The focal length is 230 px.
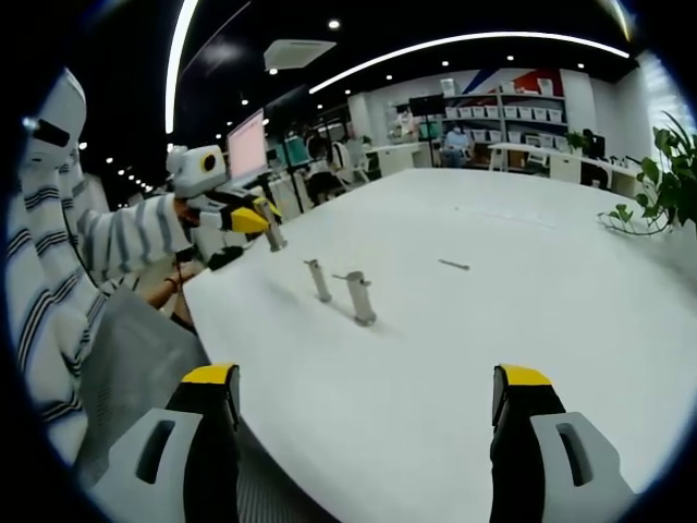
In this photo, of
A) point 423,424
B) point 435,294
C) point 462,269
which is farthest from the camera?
point 462,269

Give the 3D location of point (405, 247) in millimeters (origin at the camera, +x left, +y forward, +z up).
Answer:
(-83, 411, 33)

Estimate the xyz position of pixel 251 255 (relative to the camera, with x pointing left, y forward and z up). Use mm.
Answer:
(278, 544, 28)

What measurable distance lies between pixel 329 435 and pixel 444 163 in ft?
15.12

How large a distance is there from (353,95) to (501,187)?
6240mm

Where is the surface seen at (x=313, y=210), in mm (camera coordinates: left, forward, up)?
(160, 767, 191)

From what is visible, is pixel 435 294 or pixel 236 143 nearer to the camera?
pixel 435 294

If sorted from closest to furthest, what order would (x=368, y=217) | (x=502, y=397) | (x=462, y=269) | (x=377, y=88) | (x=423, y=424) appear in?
(x=502, y=397)
(x=423, y=424)
(x=462, y=269)
(x=368, y=217)
(x=377, y=88)

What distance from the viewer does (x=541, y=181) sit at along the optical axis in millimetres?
670

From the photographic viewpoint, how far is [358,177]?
250.5cm

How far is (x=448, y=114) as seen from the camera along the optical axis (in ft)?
13.20

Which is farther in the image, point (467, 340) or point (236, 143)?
point (236, 143)

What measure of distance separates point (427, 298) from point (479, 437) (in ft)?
0.61

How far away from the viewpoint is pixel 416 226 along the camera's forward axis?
485 millimetres

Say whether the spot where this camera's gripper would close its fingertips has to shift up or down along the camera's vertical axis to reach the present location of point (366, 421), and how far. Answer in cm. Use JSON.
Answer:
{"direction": "down", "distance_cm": 7.0}

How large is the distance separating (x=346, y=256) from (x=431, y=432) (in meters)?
0.33

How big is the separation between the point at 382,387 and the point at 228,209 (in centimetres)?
26.2

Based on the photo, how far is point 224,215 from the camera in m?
0.24

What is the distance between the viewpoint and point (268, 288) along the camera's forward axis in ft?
1.27

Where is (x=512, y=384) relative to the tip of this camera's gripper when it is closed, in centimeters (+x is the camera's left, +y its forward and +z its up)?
(-6.1, -5.2, 1.2)

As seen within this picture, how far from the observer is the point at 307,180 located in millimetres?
2317

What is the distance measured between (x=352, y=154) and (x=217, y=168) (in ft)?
8.90

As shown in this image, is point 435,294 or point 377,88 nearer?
point 435,294

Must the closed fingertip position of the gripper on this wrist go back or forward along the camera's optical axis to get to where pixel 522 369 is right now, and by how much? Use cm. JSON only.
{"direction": "back", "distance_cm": 4.5}

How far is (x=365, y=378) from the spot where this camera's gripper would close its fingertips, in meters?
0.09

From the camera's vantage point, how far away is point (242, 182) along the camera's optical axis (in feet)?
2.24

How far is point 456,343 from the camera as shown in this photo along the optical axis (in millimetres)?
214
